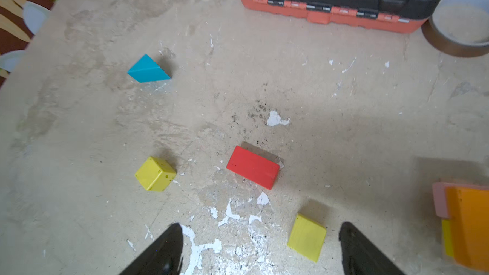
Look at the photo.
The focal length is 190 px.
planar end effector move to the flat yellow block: 4.7 centimetres right / 8.1 centimetres down
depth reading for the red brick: 22.2 centimetres
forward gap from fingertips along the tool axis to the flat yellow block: 5.4 centimetres
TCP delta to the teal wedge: 16.5 centimetres left / 3.7 centimetres up / 22.8 centimetres forward
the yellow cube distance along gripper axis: 11.8 centimetres
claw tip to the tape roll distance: 36.4 centimetres
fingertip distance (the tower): 18.2 centimetres
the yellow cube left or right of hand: Left
